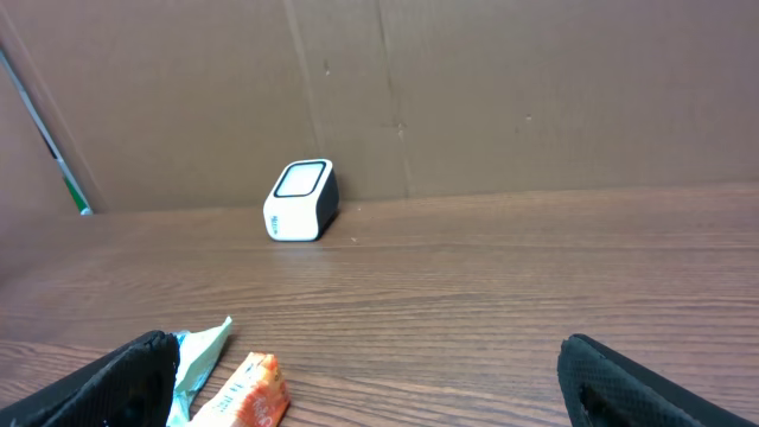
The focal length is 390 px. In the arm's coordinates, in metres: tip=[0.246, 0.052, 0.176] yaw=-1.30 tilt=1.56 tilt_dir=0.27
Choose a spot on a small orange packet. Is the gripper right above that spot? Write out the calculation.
Small orange packet: pixel (249, 403)
Going straight down, the gripper lands: below the image
Error right in the image ≈ -0.115 m
Error up in the image ≈ 0.113 m
Image right, in the arm's axes = (cos(yaw), sin(yaw)) = (cos(-1.30), sin(-1.30)) = (0.267, -0.964)
Image up, in the arm's axes = (-sin(yaw), cos(yaw)) = (0.964, 0.267)
Move = error right * image right + error up * image up = -0.115 * (0.267, -0.964) + 0.113 * (0.964, 0.267) = (0.078, 0.141) m
Goal = tip + move = (0.246, 0.052) + (0.078, 0.141) = (0.324, 0.193) m
Length of the move = sqrt(0.078^2 + 0.141^2) = 0.161 m
Lined up (within 0.02 m)? 0.161 >= 0.02, so no
